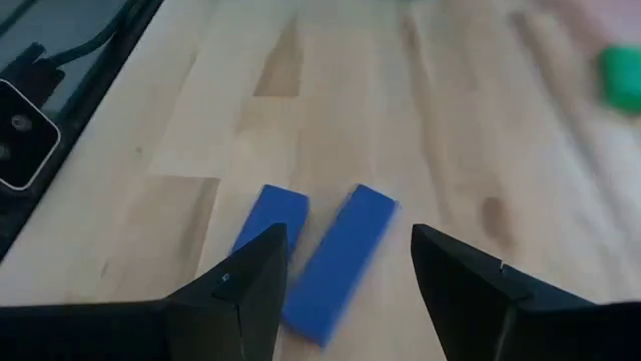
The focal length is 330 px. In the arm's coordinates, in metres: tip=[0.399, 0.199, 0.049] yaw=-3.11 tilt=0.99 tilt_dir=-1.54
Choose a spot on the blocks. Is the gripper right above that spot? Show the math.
Blocks: at (326, 250)
Where the gripper would land: (351, 278)
Error right in the image ≈ -0.011 m
Error up in the image ≈ 0.012 m
Image right, in the arm's axes = (cos(yaw), sin(yaw)) = (cos(-3.11), sin(-3.11)) = (-1.000, -0.032)
Image up, in the arm's axes = (-sin(yaw), cos(yaw)) = (0.032, -1.000)
Move = error right · image right + error up · image up = -0.011 · (-1.000, -0.032) + 0.012 · (0.032, -1.000) = (0.011, -0.012) m
Goal = tip + move = (0.399, 0.199) + (0.011, -0.012) = (0.410, 0.187) m
Length of the move = √(0.011² + (-0.012)²) = 0.016 m
Lined up (within 0.02 m)? 0.016 < 0.02, so yes
